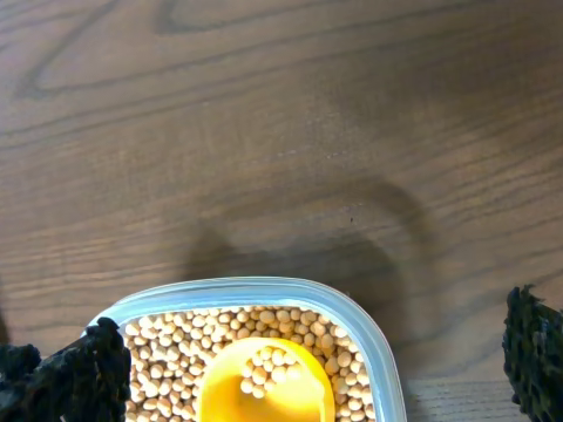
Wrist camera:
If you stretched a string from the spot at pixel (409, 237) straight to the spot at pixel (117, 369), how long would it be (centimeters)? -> The estimated distance from the spot at pixel (117, 369) to the spot at pixel (409, 237) is 16.5 centimeters.
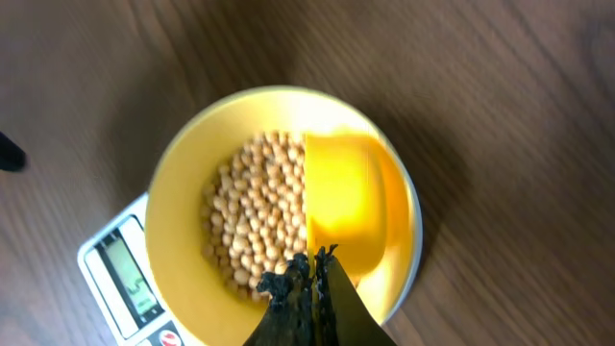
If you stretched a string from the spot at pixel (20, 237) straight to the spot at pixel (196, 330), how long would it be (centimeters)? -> The estimated distance from the spot at pixel (196, 330) to the spot at pixel (20, 237) is 21.0 centimeters.
